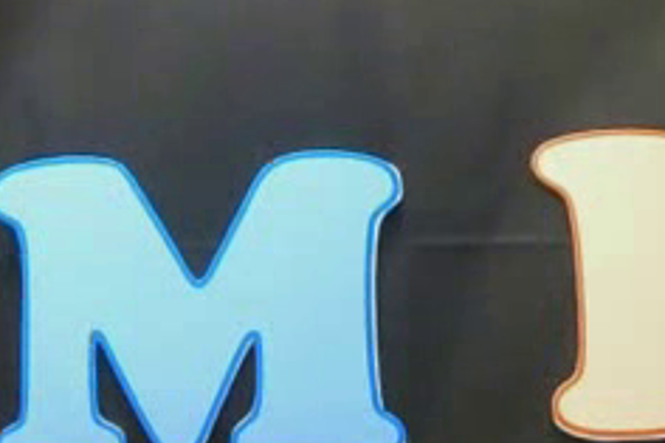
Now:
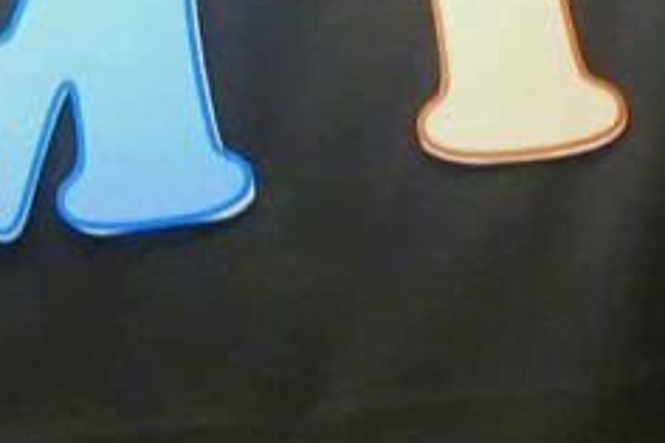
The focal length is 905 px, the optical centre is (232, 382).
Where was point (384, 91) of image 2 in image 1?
[526, 364]
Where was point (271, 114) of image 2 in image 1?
[427, 377]
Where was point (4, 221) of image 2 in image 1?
out of view
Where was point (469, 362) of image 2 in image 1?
out of view
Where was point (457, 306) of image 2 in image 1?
out of view
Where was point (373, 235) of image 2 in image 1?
out of view
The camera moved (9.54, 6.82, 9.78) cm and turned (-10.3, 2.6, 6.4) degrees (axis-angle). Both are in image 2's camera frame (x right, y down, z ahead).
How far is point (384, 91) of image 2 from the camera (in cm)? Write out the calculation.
Same point in image 1: (526, 364)
Lens distortion: too large to triangulate
Depth ~ 64.2 cm
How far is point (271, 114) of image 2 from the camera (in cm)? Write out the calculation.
Same point in image 1: (427, 377)
Lens distortion: too large to triangulate
Depth ~ 64.6 cm
